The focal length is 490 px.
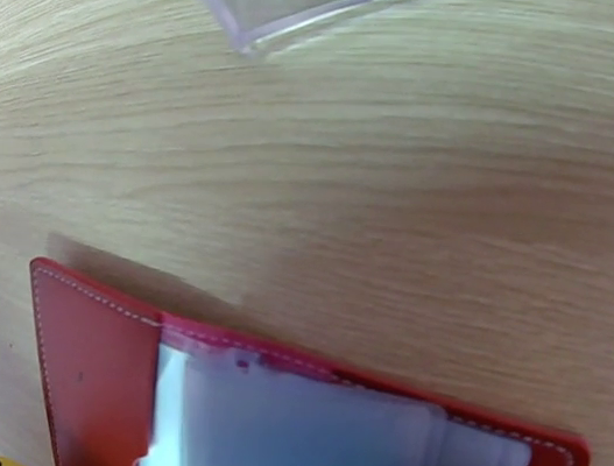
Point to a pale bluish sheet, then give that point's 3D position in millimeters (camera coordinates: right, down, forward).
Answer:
(318, 445), at (3, 45, 97)

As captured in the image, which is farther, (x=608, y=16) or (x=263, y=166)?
(x=263, y=166)

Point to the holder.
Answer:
(91, 364)

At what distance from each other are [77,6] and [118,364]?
0.368ft

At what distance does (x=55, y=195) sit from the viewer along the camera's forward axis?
0.461 ft

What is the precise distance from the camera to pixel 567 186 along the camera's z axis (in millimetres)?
78

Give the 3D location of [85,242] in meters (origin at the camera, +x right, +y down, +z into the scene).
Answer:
(-0.065, 0.002, 0.135)

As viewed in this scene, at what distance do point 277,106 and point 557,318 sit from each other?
7.1cm

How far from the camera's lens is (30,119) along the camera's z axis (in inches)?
5.74

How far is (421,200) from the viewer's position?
0.298 feet

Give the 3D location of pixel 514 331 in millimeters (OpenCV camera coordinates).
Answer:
(39, 18, 84)

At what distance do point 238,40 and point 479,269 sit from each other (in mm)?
72

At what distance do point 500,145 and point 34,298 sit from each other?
142mm

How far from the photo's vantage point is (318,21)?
0.097 meters

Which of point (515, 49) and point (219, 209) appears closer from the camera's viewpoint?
point (515, 49)

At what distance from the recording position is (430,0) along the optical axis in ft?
0.281

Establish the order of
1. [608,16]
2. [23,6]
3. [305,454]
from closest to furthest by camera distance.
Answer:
[608,16] → [305,454] → [23,6]

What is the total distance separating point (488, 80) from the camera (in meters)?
0.083

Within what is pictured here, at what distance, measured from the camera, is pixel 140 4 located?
0.390 ft
